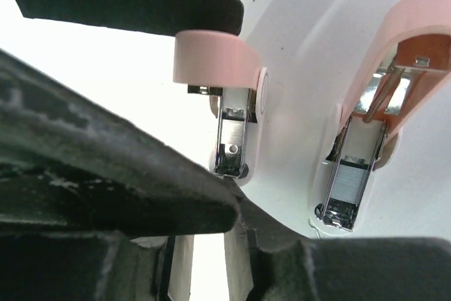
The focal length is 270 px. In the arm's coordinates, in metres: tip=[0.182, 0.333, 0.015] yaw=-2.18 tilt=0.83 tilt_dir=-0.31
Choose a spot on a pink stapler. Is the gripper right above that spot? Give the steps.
Pink stapler: at (421, 48)
Spot straight below the gripper: (216, 176)
Offset right in the image ≈ 0.078 m
Offset up in the image ≈ 0.053 m
Image right, in the arm's axes = (cos(yaw), sin(yaw)) = (cos(-2.18), sin(-2.18)) = (-0.572, -0.820)
Image up, in the arm's axes = (-sin(yaw), cos(yaw)) = (0.820, -0.572)
Move = offset right × image right + offset up × image up = 0.078 × (-0.572, -0.820) + 0.053 × (0.820, -0.572) = (-0.001, -0.094) m
Target = tip + move = (0.182, 0.333) + (-0.001, -0.094) = (0.181, 0.239) m
Length of the move = √((-0.001)² + (-0.094)²) = 0.094 m
Lined up (within 0.02 m)? 0.094 ≥ 0.02, so no
